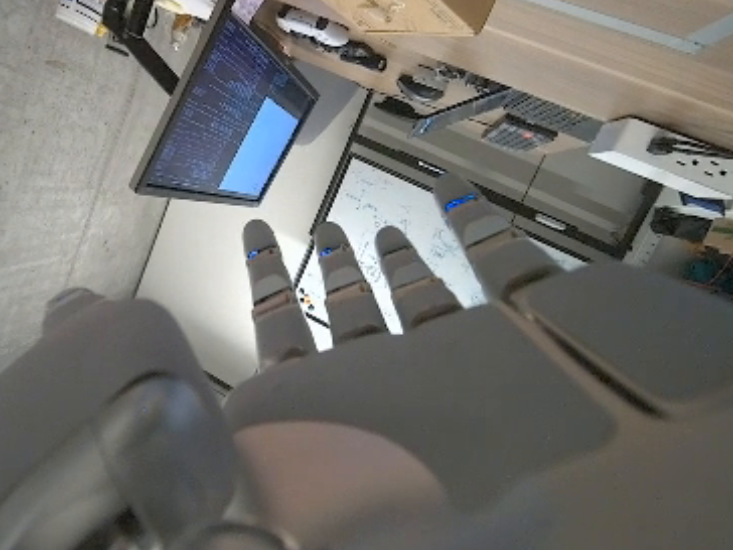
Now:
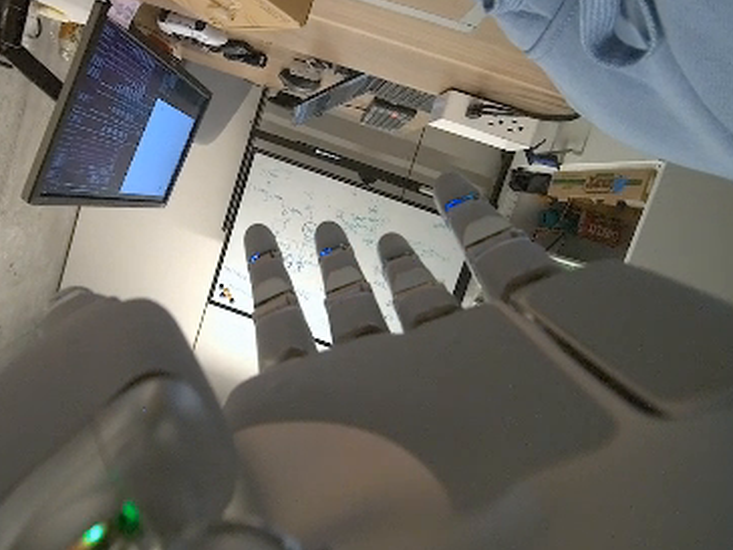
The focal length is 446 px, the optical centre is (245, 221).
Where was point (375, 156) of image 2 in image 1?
[488, 175]
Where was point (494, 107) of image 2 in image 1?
[690, 144]
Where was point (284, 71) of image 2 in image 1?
[404, 77]
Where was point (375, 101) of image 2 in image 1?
[506, 118]
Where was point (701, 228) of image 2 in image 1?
out of view
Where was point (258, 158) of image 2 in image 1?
[355, 164]
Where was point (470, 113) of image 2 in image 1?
[654, 148]
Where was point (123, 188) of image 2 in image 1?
[222, 184]
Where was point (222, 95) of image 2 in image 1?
[328, 97]
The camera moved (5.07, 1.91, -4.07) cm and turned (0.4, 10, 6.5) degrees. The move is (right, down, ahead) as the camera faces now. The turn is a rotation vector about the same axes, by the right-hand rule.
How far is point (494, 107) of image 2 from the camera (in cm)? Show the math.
Match in image 1: (690, 144)
Lens distortion: small, but non-square pixels can throw off triangulation
Depth ~ 65.6 cm
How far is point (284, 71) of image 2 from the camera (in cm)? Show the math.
Match in image 1: (404, 77)
Lens distortion: small, but non-square pixels can throw off triangulation
Depth ~ 119.5 cm
